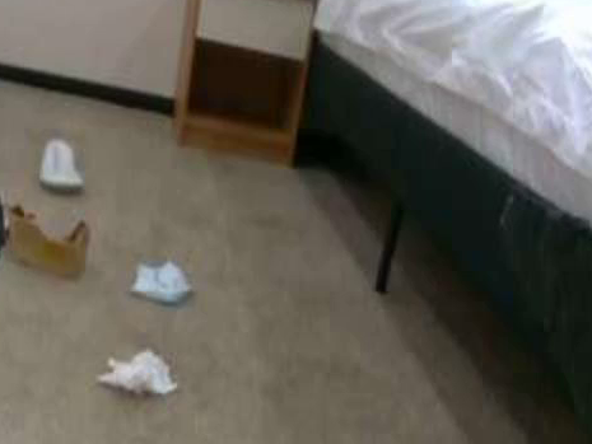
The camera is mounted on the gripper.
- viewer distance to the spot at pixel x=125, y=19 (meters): 2.20
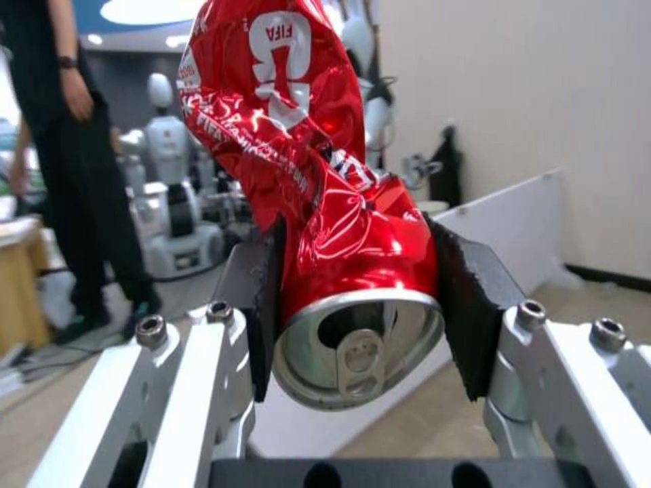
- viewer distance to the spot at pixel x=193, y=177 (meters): 2.52
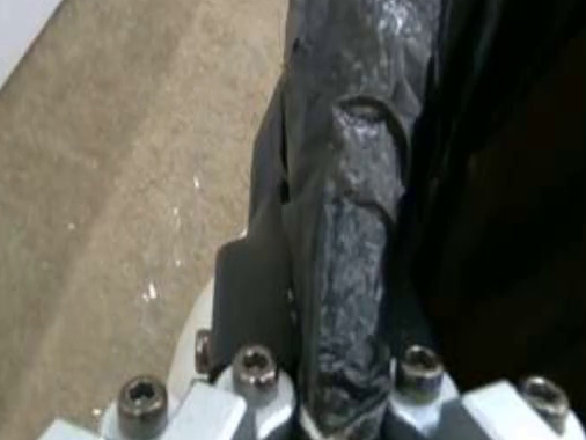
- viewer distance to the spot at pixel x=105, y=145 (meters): 0.59
